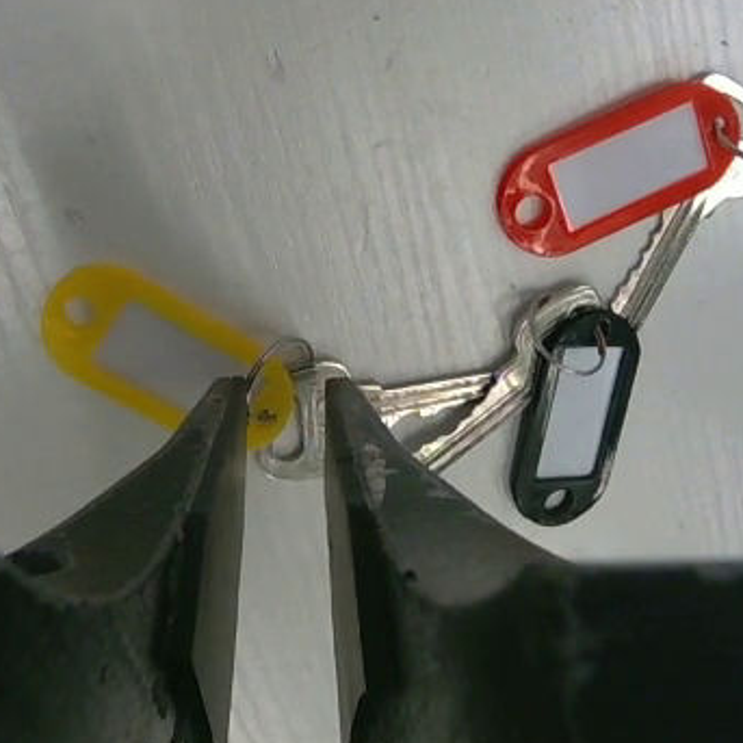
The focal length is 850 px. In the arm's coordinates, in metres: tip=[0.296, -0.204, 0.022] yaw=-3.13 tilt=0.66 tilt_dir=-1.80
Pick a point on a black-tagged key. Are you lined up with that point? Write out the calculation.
Black-tagged key: at (572, 421)
Going straight down, the gripper lands at: (274, 378)
Gap right in the picture ≈ 0.063 m
Gap up in the picture ≈ -0.015 m
Picture right, in the arm's axes = (cos(yaw), sin(yaw)) = (cos(-3.13), sin(-3.13)) = (-1.000, -0.012)
Picture up, in the arm's axes = (-sin(yaw), cos(yaw)) = (0.012, -1.000)
Move = gap right * picture right + gap up * picture up = 0.063 * (-1.000, -0.012) + (-0.015) * (0.012, -1.000) = (-0.063, 0.014) m
Target = tip + move = (0.296, -0.204) + (-0.063, 0.014) = (0.233, -0.190) m
Length of the move = sqrt((-0.063)^2 + 0.014^2) = 0.065 m
Lined up (within 0.02 m)? 0.065 >= 0.02, so no
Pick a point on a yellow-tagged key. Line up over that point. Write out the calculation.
Yellow-tagged key: at (135, 341)
Going straight down, the gripper lands at: (274, 378)
Gap right in the picture ≈ -0.025 m
Gap up in the picture ≈ 0.008 m
Picture right, in the arm's axes = (cos(yaw), sin(yaw)) = (cos(-3.13), sin(-3.13)) = (-1.000, -0.012)
Picture up, in the arm's axes = (-sin(yaw), cos(yaw)) = (0.012, -1.000)
Move = gap right * picture right + gap up * picture up = -0.025 * (-1.000, -0.012) + 0.008 * (0.012, -1.000) = (0.025, -0.008) m
Target = tip + move = (0.296, -0.204) + (0.025, -0.008) = (0.321, -0.212) m
Length of the move = sqrt(0.025^2 + (-0.008)^2) = 0.026 m
Already lined up (within 0.02 m)? 0.026 >= 0.02, so no
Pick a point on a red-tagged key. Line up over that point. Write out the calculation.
Red-tagged key: at (640, 157)
Going straight down, the gripper lands at: (274, 378)
Gap right in the picture ≈ 0.069 m
Gap up in the picture ≈ 0.039 m
Picture right, in the arm's axes = (cos(yaw), sin(yaw)) = (cos(-3.13), sin(-3.13)) = (-1.000, -0.012)
Picture up, in the arm's axes = (-sin(yaw), cos(yaw)) = (0.012, -1.000)
Move = gap right * picture right + gap up * picture up = 0.069 * (-1.000, -0.012) + 0.039 * (0.012, -1.000) = (-0.069, -0.040) m
Target = tip + move = (0.296, -0.204) + (-0.069, -0.040) = (0.227, -0.244) m
Length of the move = sqrt((-0.069)^2 + (-0.040)^2) = 0.080 m
Already lined up (within 0.02 m)? 0.080 >= 0.02, so no
